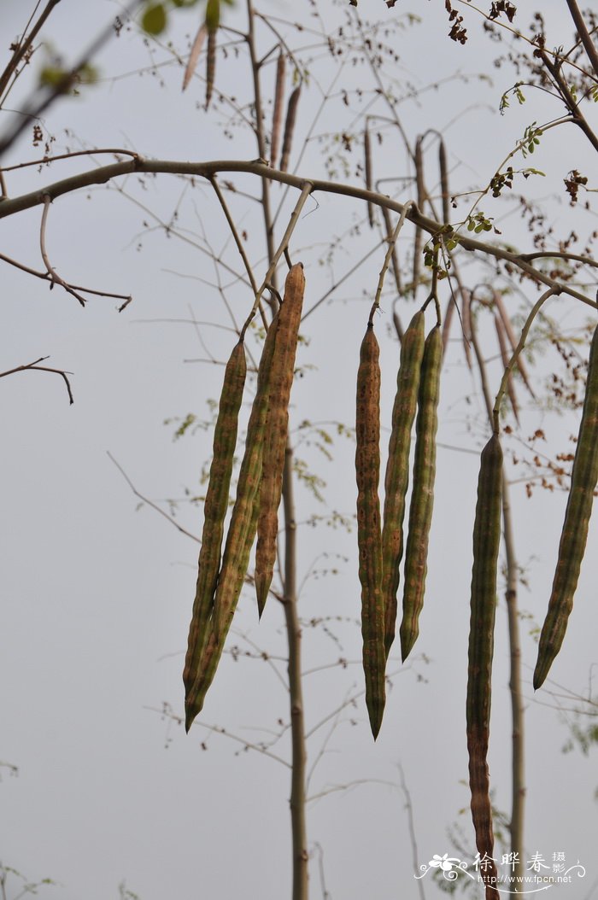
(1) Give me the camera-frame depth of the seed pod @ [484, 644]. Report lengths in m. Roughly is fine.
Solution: About 1.19 m from the camera.
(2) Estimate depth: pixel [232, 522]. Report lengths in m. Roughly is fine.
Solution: Pixel [232, 522] sits about 1.20 m away.
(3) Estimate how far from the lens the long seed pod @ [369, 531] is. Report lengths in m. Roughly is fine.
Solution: I'd say 1.17 m.
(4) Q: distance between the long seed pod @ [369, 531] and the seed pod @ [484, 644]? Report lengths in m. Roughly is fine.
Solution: I get 0.13 m.
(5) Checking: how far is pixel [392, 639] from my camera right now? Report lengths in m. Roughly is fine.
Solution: It's about 1.20 m away.
